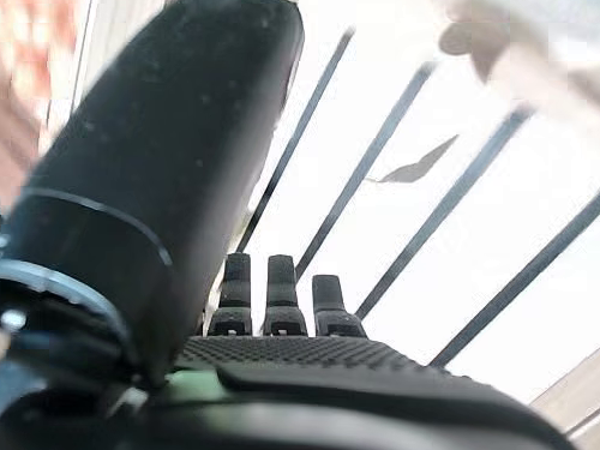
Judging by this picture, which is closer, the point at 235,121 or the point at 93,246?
the point at 93,246

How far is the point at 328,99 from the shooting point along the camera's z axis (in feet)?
1.142

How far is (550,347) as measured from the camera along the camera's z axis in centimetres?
29.5

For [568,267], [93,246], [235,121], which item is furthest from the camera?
[568,267]

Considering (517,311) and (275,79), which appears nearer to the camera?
(275,79)

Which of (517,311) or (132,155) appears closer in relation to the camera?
(132,155)

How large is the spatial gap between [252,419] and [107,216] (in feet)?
0.114

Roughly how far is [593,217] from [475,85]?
121mm

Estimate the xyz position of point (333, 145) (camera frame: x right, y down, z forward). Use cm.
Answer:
(3.0, -7.5, 35.3)

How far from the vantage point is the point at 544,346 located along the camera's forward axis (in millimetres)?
297

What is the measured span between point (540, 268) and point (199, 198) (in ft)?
0.996

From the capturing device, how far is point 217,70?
0.230 feet

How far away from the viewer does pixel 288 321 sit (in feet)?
0.352

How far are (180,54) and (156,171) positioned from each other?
28mm

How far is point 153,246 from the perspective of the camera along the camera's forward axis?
0.168 feet

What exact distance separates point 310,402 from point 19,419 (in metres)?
0.040

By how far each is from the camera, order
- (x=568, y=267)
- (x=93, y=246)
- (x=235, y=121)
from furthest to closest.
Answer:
(x=568, y=267) > (x=235, y=121) > (x=93, y=246)

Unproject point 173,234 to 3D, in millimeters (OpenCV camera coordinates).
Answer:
(-20, 2, 54)

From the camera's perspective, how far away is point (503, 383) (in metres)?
0.312

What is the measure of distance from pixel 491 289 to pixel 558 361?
0.067 metres

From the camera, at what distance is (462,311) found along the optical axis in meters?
0.319

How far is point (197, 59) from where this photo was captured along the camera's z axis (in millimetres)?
69

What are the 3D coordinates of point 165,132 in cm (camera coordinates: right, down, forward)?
(-2.3, -1.6, 5.9)
